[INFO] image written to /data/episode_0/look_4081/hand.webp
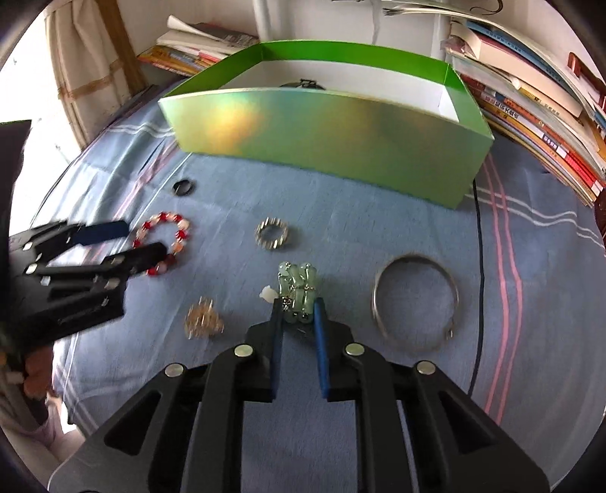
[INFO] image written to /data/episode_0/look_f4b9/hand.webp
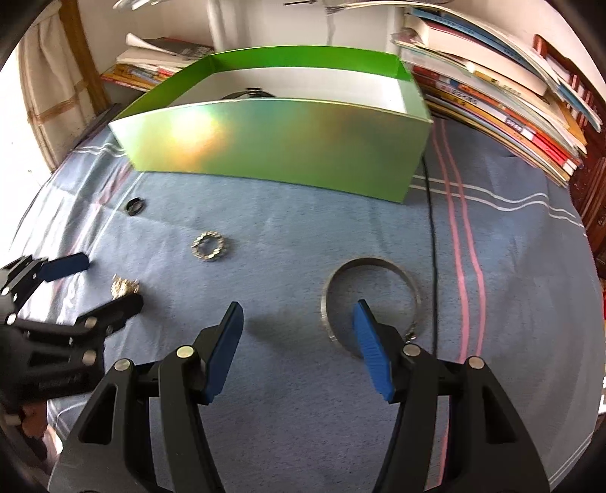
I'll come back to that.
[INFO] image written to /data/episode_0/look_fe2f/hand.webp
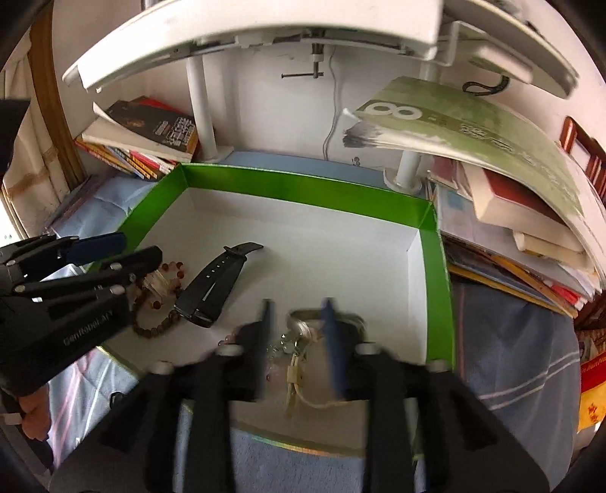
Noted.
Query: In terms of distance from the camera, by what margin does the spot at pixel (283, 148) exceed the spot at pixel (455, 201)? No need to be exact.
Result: The offset in depth of the spot at pixel (283, 148) relative to the spot at pixel (455, 201) is 10 inches.
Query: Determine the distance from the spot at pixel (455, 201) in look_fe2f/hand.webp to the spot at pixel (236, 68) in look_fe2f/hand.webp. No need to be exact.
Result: Straight-line distance, the spot at pixel (455, 201) in look_fe2f/hand.webp to the spot at pixel (236, 68) in look_fe2f/hand.webp: 16 inches.
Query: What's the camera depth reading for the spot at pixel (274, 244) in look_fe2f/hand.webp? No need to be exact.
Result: The spot at pixel (274, 244) in look_fe2f/hand.webp sits 10 inches from the camera.
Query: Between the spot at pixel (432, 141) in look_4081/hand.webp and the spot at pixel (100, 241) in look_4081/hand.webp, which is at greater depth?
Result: Of the spot at pixel (432, 141) in look_4081/hand.webp and the spot at pixel (100, 241) in look_4081/hand.webp, the camera is farther from the spot at pixel (100, 241) in look_4081/hand.webp.
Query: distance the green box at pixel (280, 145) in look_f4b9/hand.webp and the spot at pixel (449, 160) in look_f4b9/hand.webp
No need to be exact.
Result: Straight-line distance, the green box at pixel (280, 145) in look_f4b9/hand.webp to the spot at pixel (449, 160) in look_f4b9/hand.webp: 7 inches.
